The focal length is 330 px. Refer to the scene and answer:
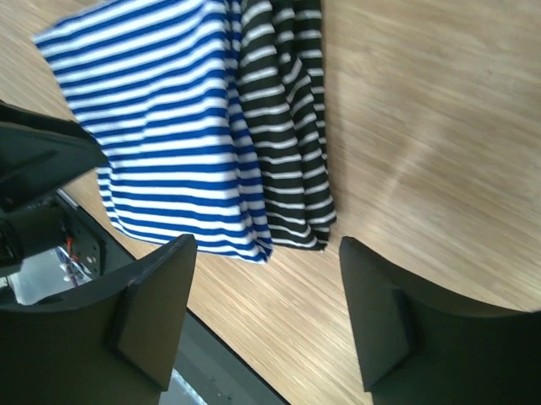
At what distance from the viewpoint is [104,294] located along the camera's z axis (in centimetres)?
7.7

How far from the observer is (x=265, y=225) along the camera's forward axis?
197 millimetres

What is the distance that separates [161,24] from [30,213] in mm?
363

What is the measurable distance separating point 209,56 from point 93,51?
3.84 inches

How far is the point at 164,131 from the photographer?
0.665 ft

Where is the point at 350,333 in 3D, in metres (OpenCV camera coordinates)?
(0.055, 0.092, 0.230)

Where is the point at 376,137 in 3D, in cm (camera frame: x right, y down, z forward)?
(5.6, -3.5, 17.8)

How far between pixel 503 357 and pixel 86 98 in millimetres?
264

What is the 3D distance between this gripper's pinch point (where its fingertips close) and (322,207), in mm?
58

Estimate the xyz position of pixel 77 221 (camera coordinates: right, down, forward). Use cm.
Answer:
(-25.6, 2.5, 43.3)

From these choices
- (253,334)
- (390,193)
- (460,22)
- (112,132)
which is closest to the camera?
(460,22)

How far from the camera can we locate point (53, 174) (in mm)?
237

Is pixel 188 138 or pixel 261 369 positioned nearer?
pixel 188 138

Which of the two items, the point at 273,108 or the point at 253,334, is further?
the point at 253,334

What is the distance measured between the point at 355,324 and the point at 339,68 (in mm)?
131

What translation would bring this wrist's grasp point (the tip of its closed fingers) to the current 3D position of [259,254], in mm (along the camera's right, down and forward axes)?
(-5, 13, 48)

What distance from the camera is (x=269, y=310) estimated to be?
0.895 feet

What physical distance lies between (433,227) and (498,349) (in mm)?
135

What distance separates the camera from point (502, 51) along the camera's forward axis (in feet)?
0.45

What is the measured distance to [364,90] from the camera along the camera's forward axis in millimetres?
174

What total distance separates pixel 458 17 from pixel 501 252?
110 millimetres

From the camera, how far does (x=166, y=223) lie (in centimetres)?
22.3

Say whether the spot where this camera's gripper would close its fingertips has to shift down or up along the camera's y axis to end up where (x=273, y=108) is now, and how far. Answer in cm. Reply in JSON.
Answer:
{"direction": "up", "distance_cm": 6.7}

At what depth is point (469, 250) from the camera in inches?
6.57

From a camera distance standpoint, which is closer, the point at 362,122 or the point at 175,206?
the point at 362,122

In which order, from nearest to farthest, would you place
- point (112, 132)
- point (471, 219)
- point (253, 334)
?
point (471, 219) < point (112, 132) < point (253, 334)

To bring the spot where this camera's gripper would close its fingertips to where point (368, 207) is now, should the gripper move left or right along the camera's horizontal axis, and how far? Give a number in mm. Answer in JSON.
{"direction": "right", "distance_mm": 59}
